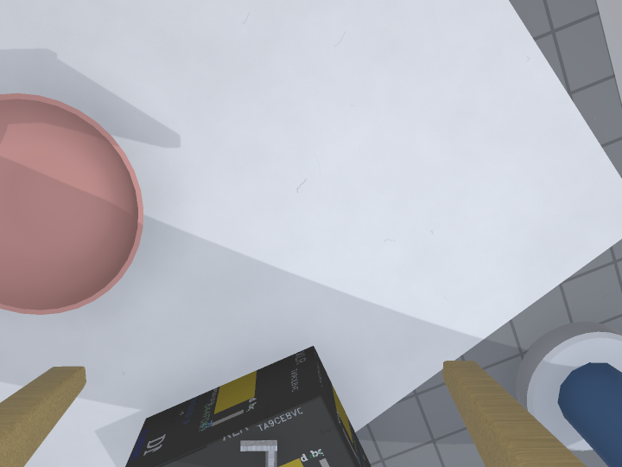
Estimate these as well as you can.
Am I, at my fingertips, closer than 10 centimeters to the bowl seen at 62,207? True or false?
false
How much more must the gripper move forward for its fingers to be level with the surface at 8,109 (cm)?
approx. 20.1 centimeters
Find the distance between the surface at 429,316 and the camera. I need it in cm.
approx. 37.6 centimeters
To get my fingers lined up with the surface at 429,316, which way and how far do I move sideways (cm)?
right by 9.4 centimeters
How far is the fingertip position from the surface at 338,216 (cm)?
approx. 23.9 centimeters
Across and up/down, how far is the surface at 8,109 from where the TCP is pointing (cm)?
left by 15.8 centimeters, up by 6.5 centimeters
